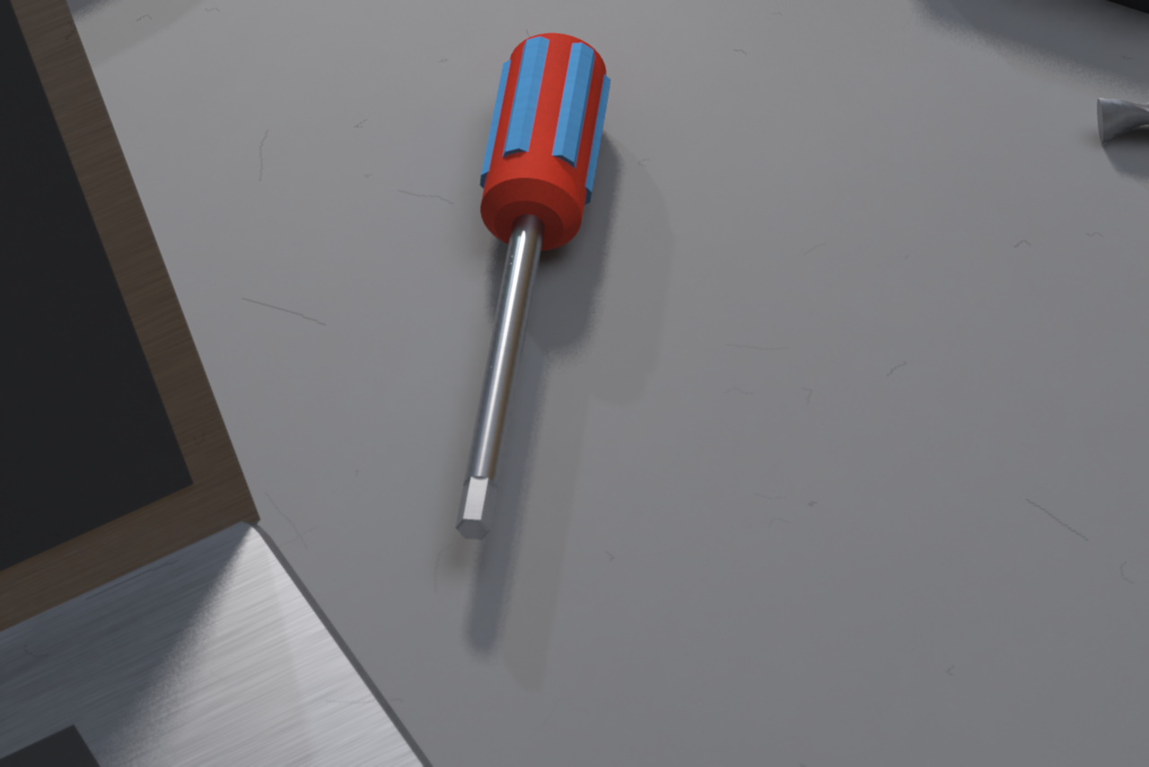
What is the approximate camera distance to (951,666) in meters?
0.613

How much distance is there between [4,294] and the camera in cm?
60.1

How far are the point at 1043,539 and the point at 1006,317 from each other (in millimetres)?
54

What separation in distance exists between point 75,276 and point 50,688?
69mm

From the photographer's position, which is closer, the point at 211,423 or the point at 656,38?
the point at 211,423

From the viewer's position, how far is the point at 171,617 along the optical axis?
24.04 inches

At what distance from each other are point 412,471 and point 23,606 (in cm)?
7.7

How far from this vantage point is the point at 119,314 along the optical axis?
2.001 ft

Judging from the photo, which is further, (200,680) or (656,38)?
(656,38)

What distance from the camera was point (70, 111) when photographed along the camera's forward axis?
60.2 cm

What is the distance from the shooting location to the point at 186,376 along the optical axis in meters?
0.617

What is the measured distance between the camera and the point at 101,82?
2.364 feet

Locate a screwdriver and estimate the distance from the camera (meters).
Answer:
(530, 219), 0.670 meters

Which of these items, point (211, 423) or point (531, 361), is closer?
point (211, 423)

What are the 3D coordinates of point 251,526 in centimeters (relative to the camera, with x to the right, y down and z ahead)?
(-5.6, 2.5, 62.4)

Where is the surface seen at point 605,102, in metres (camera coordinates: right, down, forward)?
(0.006, -0.054, 0.695)

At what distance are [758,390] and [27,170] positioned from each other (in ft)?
0.467

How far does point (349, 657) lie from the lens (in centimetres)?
60.4
